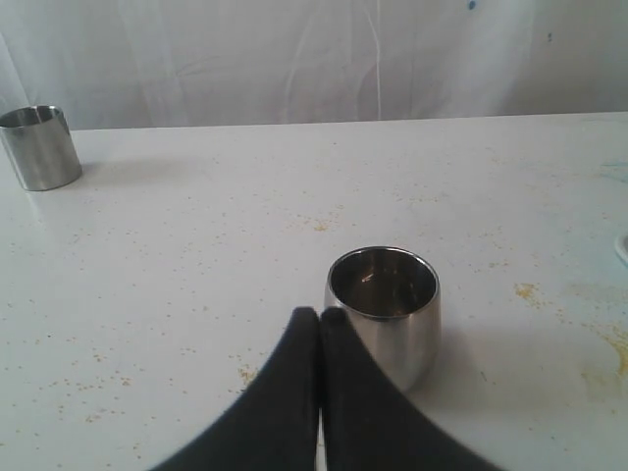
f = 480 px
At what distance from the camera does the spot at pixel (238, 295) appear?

Roughly 0.390 meters from the viewpoint.

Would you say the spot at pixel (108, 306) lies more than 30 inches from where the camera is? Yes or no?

No.

